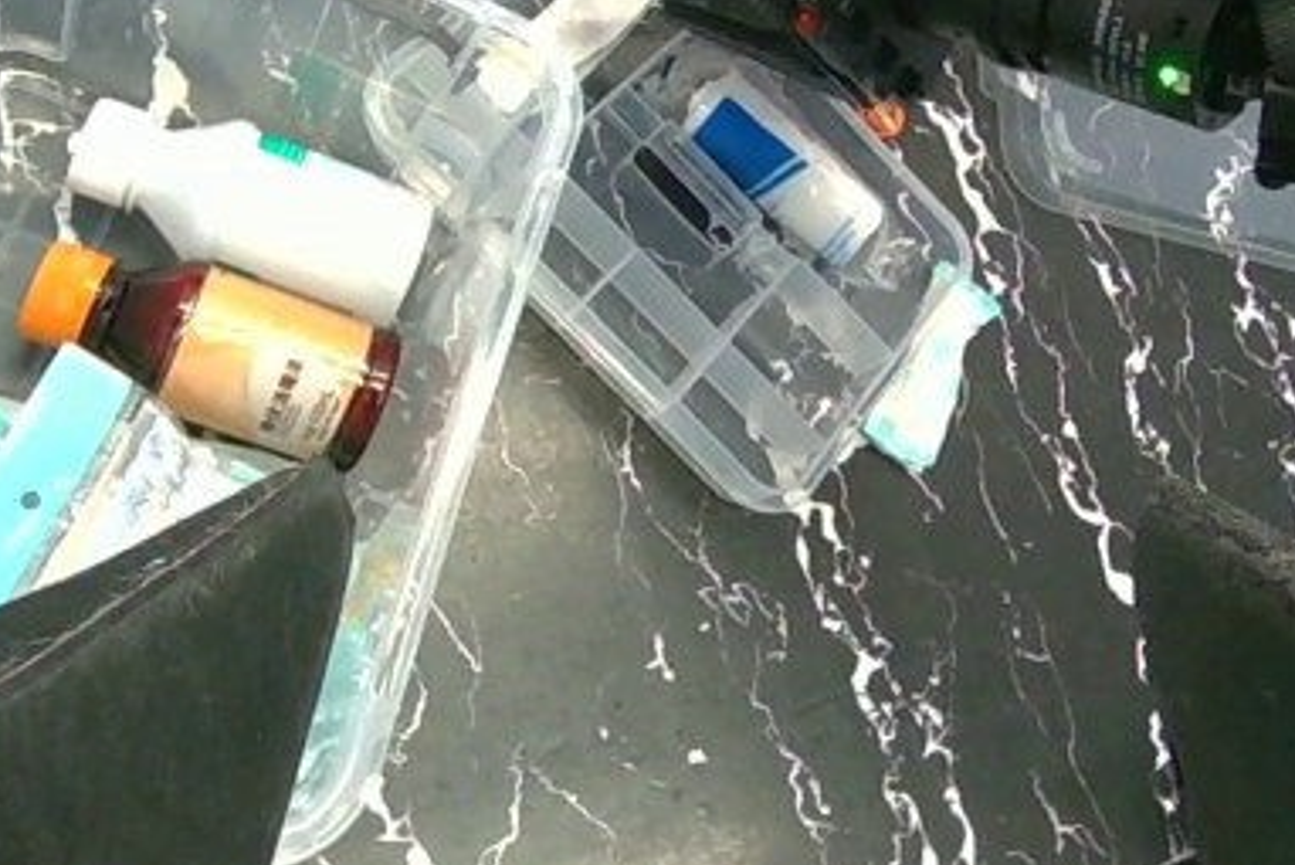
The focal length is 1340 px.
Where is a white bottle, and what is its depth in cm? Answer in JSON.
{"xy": [242, 198], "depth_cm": 38.3}
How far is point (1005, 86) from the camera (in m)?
0.602
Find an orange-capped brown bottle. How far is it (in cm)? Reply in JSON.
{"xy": [249, 361], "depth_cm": 36.7}
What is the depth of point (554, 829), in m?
0.414
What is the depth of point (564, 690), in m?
0.428
